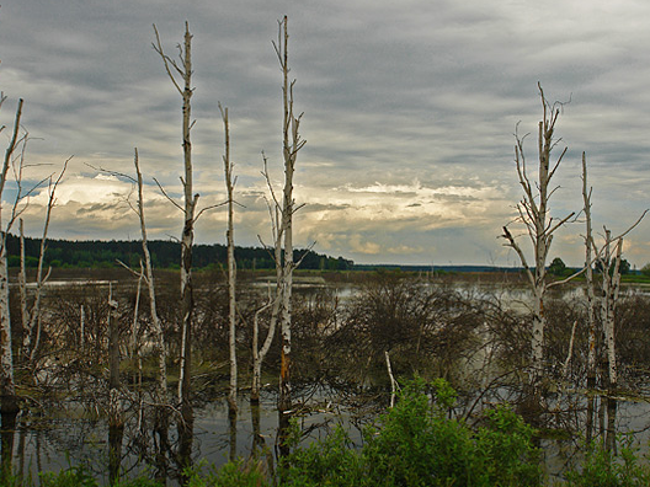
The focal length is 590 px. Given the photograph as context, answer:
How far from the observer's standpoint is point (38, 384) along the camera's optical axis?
1273 cm

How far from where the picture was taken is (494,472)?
21.2 feet

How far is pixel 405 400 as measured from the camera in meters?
6.69

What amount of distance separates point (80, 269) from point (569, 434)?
68.1m

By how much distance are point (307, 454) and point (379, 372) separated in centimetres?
1030

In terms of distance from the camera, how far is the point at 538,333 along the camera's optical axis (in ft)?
41.0

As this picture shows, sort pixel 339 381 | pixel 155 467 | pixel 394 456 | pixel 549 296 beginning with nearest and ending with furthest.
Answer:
pixel 394 456, pixel 155 467, pixel 339 381, pixel 549 296

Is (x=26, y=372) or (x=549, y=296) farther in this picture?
(x=549, y=296)

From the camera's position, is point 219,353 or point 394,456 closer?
point 394,456

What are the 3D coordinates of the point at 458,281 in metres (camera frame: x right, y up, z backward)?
(12.89, -3.66, -56.33)

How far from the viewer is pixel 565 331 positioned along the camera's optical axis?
2052 cm

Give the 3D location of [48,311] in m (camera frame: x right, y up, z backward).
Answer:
(-11.83, -2.97, -25.65)

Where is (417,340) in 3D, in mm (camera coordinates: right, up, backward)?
(2708, -2820, -16948)

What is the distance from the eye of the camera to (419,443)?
6462mm

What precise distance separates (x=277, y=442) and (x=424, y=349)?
7.48m

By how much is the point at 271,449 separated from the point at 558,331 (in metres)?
14.1

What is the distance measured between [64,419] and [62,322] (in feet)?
29.7

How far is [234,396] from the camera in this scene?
1223 cm

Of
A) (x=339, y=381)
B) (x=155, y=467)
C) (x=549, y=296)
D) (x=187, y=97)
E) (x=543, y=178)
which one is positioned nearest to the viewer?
(x=155, y=467)

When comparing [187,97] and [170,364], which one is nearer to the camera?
[187,97]

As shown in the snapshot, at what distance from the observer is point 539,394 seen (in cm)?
1195

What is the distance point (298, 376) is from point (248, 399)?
2728 millimetres

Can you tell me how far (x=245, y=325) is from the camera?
1820cm
